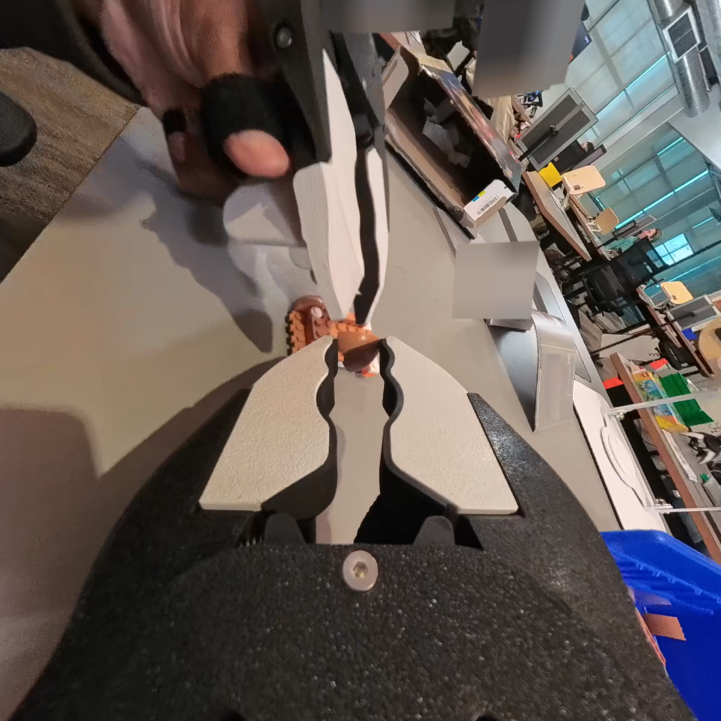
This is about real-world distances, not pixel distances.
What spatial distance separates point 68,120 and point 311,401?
5.138 feet

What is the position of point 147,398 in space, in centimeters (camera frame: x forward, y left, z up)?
(13.2, 9.3, -1.7)

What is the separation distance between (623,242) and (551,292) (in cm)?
489.7

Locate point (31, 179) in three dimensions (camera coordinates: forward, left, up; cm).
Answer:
(87.6, 95.3, 52.5)

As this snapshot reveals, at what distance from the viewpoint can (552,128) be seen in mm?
1640

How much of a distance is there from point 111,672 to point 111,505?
9.4 cm

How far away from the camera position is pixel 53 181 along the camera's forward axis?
910 millimetres

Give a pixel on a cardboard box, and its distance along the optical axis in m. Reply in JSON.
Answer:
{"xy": [448, 136], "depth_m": 0.577}

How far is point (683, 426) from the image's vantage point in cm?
135.2

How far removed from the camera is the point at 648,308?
3315 millimetres

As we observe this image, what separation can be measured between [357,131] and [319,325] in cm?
10.2

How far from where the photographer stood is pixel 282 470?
7.0 cm

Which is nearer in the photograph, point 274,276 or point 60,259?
point 60,259

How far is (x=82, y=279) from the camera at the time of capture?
137 millimetres

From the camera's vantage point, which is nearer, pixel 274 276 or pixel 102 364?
pixel 102 364

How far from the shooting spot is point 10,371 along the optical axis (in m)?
0.111

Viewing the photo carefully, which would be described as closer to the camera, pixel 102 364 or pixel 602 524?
pixel 102 364

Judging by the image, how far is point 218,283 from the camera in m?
0.177
